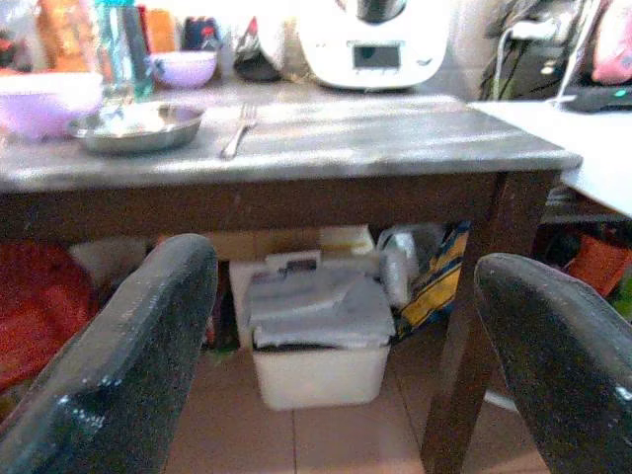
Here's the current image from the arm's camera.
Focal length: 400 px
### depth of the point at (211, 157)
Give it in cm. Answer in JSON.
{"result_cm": 44.3}

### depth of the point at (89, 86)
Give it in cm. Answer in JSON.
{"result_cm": 49.9}

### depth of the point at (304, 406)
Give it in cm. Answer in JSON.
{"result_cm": 100.2}

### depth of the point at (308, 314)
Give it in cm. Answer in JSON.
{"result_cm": 90.2}

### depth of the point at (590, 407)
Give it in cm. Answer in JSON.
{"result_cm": 6.3}

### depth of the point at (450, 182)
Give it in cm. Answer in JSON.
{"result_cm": 47.8}

